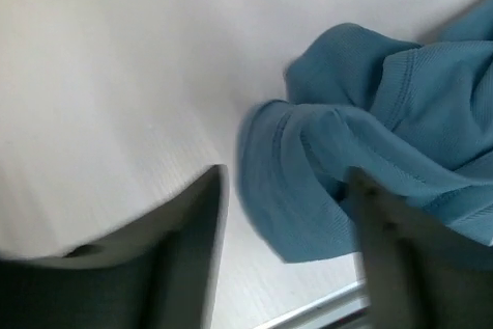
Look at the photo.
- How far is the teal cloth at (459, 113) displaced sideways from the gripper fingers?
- right 10cm
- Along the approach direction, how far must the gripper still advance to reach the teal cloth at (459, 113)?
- ~8cm
